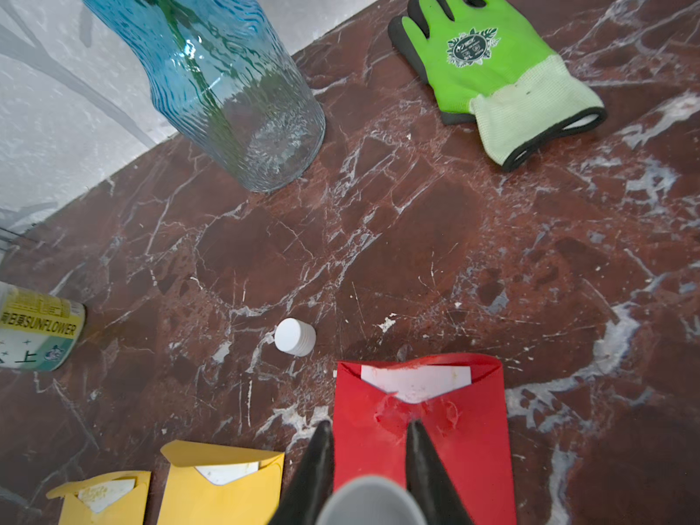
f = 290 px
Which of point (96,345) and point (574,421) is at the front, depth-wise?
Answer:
point (574,421)
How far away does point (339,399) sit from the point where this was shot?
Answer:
about 20.7 cm
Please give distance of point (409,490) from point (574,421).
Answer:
about 12.6 cm
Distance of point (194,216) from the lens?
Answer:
about 37.7 cm
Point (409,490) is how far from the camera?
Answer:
about 8.0 cm
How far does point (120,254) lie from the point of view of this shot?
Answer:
about 42.0 cm
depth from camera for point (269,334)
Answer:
about 25.9 cm
